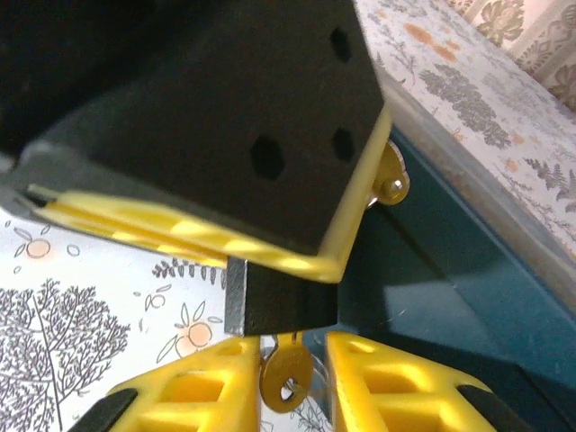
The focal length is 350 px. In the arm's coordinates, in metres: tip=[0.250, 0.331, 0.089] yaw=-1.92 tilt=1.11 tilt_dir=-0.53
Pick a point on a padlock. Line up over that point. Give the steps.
Padlock: pixel (279, 301)
Going straight down, the gripper lands at: (295, 349)
Gap right in the picture ≈ -0.011 m
Gap up in the picture ≈ 0.003 m
Picture right, in the arm's axes = (cos(yaw), sin(yaw)) = (cos(-1.92), sin(-1.92)) = (-0.342, -0.940)
Picture up, in the arm's axes = (-sin(yaw), cos(yaw)) = (0.940, -0.342)
Move = gap right × picture right + gap up × picture up = -0.011 × (-0.342, -0.940) + 0.003 × (0.940, -0.342) = (0.007, 0.009) m
Goal = tip + move = (0.250, 0.331) + (0.007, 0.009) = (0.257, 0.340) m
Length of the move = √(0.007² + 0.009²) = 0.011 m
Lined up already (within 0.02 m)? 0.011 < 0.02, so yes
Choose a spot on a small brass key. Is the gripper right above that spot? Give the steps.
Small brass key: pixel (286, 382)
Going straight down, the gripper lands at: (295, 349)
Gap right in the picture ≈ -0.003 m
Gap up in the picture ≈ -0.010 m
Picture right, in the arm's axes = (cos(yaw), sin(yaw)) = (cos(-1.92), sin(-1.92)) = (-0.342, -0.940)
Picture up, in the arm's axes = (-sin(yaw), cos(yaw)) = (0.940, -0.342)
Move = gap right × picture right + gap up × picture up = -0.003 × (-0.342, -0.940) + (-0.010) × (0.940, -0.342) = (-0.008, 0.006) m
Goal = tip + move = (0.250, 0.331) + (-0.008, 0.006) = (0.242, 0.337) m
Length of the move = √((-0.008)² + 0.006²) = 0.010 m
Lined up (within 0.02 m)? 0.010 < 0.02, so yes
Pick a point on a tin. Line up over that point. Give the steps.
Tin: pixel (450, 297)
Going straight down, the gripper lands at: (295, 349)
Gap right in the picture ≈ 0.031 m
Gap up in the picture ≈ 0.007 m
Picture right, in the arm's axes = (cos(yaw), sin(yaw)) = (cos(-1.92), sin(-1.92)) = (-0.342, -0.940)
Picture up, in the arm's axes = (-sin(yaw), cos(yaw)) = (0.940, -0.342)
Move = gap right × picture right + gap up × picture up = 0.031 × (-0.342, -0.940) + 0.007 × (0.940, -0.342) = (-0.004, -0.032) m
Goal = tip + move = (0.250, 0.331) + (-0.004, -0.032) = (0.246, 0.299) m
Length of the move = √((-0.004)² + (-0.032)²) = 0.032 m
Lined up already (within 0.02 m)? 0.032 ≥ 0.02, so no
